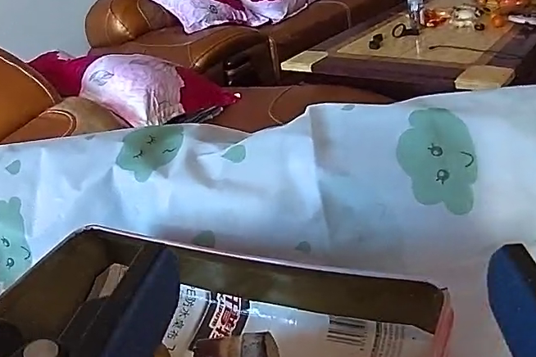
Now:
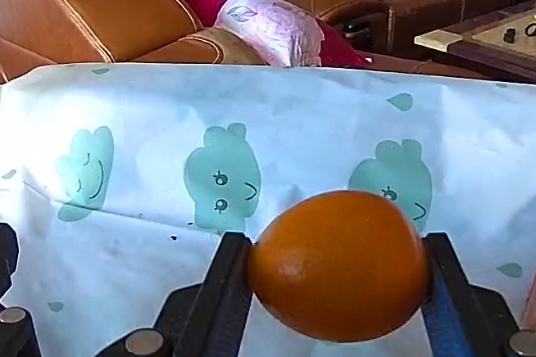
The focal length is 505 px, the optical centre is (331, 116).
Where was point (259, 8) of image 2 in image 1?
[116, 69]
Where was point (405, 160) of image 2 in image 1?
[9, 214]
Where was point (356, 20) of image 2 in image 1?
[235, 56]
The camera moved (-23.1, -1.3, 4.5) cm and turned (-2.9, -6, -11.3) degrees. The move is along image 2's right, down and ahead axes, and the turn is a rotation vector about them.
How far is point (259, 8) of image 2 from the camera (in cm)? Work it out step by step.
In image 1: (116, 69)
Lens distortion: too large to triangulate
Depth by eye ≈ 133.6 cm
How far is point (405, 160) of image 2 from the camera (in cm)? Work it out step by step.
In image 1: (9, 214)
Lens distortion: too large to triangulate
Depth by eye ≈ 26.3 cm
